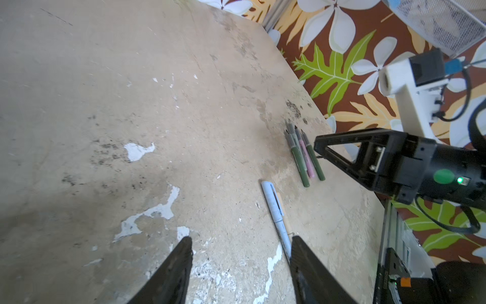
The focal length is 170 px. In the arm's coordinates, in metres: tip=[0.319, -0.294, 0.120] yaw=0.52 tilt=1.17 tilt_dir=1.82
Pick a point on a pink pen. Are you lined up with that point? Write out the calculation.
Pink pen: at (309, 166)
Where the gripper would land if lowered vertically: (181, 264)
Gap right in the picture ~ 0.238 m
Gap up in the picture ~ 0.175 m
Picture right, in the arm's axes = (cos(yaw), sin(yaw)) = (cos(0.52), sin(0.52)) = (0.868, 0.497)
Picture up, in the arm's axes = (-sin(yaw), cos(yaw)) = (-0.497, 0.868)
Move = gap right * picture right + gap up * picture up = 0.238 * (0.868, 0.497) + 0.175 * (-0.497, 0.868) = (0.120, 0.270) m
Goal = tip + move = (0.319, -0.294) + (0.120, 0.270) = (0.439, -0.024) m
Distance to move = sqrt(0.120**2 + 0.270**2) = 0.295 m
Lined up (within 0.02 m)? 0.295 >= 0.02, so no
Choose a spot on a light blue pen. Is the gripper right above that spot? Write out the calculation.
Light blue pen: at (274, 203)
Where the gripper would land if lowered vertically: (181, 264)
Gap right in the picture ~ 0.119 m
Gap up in the picture ~ 0.076 m
Picture right, in the arm's axes = (cos(yaw), sin(yaw)) = (cos(0.52), sin(0.52)) = (0.868, 0.497)
Picture up, in the arm's axes = (-sin(yaw), cos(yaw)) = (-0.497, 0.868)
Move = gap right * picture right + gap up * picture up = 0.119 * (0.868, 0.497) + 0.076 * (-0.497, 0.868) = (0.066, 0.125) m
Goal = tip + move = (0.319, -0.294) + (0.066, 0.125) = (0.385, -0.169) m
Distance to move = sqrt(0.066**2 + 0.125**2) = 0.141 m
Lined up (within 0.02 m)? 0.141 >= 0.02, so no
